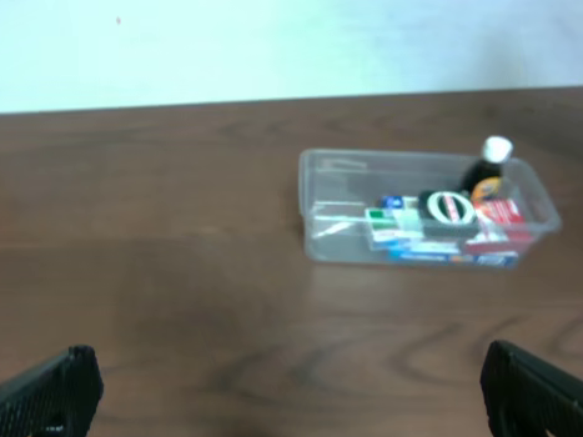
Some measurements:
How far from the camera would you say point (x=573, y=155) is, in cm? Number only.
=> 74.8
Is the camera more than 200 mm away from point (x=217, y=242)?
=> Yes.
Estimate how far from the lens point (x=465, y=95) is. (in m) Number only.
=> 0.878
